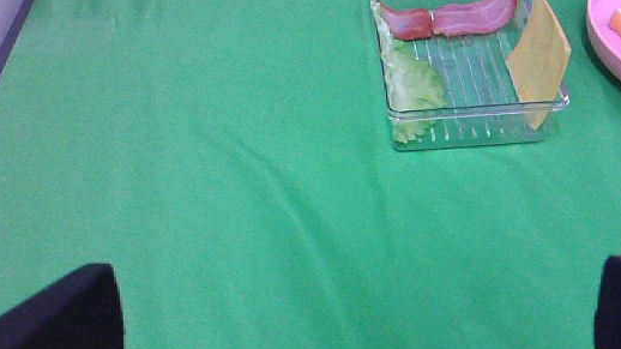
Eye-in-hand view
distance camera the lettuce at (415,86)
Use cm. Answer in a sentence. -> From the viewpoint of this photo, the lettuce at (415,86) is 49.6 cm away.
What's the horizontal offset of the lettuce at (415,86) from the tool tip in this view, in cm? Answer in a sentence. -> Measured sideways from the fingers, the position of the lettuce at (415,86) is 5.3 cm to the right.
